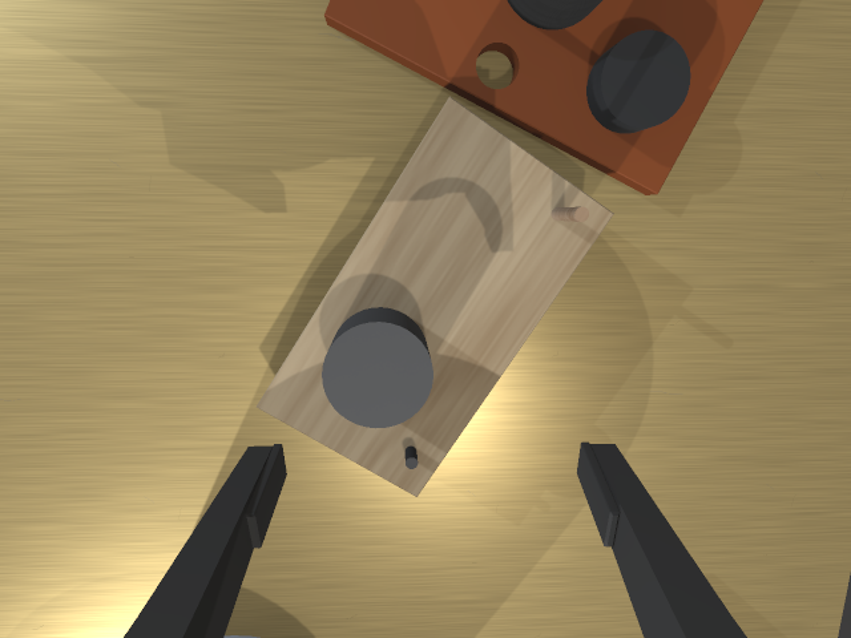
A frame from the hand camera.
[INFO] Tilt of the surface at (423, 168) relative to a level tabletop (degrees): 0
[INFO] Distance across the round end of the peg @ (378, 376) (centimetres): 3.8
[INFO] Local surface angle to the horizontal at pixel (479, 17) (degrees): 0
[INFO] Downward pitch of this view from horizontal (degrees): 78
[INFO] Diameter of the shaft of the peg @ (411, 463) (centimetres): 0.5
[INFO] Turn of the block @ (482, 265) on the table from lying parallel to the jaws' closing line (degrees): 56
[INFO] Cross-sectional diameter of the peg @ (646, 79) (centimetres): 3.5
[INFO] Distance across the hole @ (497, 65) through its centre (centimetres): 1.8
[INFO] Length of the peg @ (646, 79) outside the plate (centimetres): 1.6
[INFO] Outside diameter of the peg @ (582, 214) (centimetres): 0.5
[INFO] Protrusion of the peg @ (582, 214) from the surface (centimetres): 2.7
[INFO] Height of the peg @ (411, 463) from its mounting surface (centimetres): 1.0
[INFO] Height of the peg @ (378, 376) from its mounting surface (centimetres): 2.8
